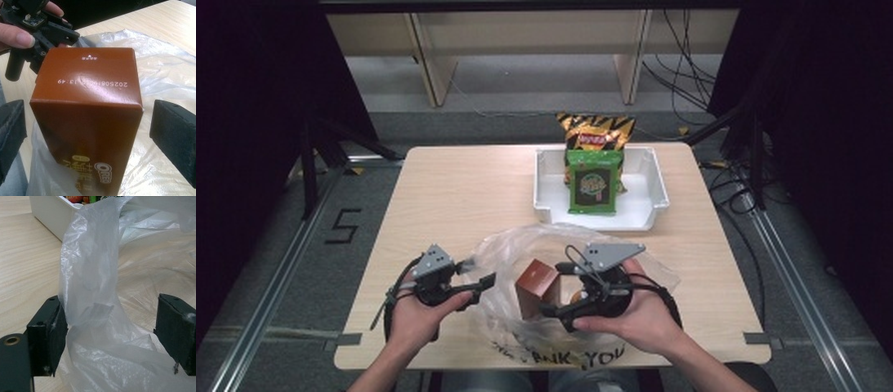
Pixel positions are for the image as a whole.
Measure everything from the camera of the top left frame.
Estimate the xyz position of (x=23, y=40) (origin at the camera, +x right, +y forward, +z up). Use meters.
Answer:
(-0.078, 0.176, 0.060)

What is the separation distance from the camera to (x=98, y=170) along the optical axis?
0.131 m

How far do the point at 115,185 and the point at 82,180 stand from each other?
0.089 feet

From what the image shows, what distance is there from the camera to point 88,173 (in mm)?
130

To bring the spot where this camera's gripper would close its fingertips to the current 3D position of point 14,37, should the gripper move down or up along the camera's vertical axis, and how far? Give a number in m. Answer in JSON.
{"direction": "up", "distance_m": 0.071}

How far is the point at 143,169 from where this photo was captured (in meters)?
0.247

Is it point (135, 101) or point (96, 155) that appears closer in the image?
point (135, 101)

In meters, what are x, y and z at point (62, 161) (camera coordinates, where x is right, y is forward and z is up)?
(-0.026, 0.127, -0.047)

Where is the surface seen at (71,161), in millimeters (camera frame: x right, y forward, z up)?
(-19, 123, -45)

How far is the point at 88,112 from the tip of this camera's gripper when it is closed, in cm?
2.9

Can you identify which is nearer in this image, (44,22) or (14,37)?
(14,37)

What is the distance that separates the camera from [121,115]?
0.273 feet

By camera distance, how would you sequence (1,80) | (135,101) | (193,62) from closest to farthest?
(135,101)
(193,62)
(1,80)

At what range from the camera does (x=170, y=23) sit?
0.514 m

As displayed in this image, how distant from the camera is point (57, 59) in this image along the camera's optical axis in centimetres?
10.0

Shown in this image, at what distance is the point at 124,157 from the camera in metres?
0.113

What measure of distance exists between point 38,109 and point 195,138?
0.069 meters

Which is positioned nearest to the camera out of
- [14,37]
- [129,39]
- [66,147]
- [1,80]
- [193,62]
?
[66,147]

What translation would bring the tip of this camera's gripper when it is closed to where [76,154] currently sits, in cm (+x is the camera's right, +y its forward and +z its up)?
(-0.6, 0.3, -3.1)

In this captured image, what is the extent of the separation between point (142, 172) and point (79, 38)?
20.1 centimetres

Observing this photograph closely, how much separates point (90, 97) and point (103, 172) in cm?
7.6

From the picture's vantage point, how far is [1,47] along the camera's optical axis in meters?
0.237

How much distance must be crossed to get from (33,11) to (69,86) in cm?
16.3

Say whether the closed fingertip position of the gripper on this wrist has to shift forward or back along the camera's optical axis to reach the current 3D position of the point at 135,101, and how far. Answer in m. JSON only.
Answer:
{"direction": "back", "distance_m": 0.032}

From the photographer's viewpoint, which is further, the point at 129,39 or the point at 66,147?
the point at 129,39

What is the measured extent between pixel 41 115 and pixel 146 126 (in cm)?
23.2

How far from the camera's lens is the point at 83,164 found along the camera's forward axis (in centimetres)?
12.5
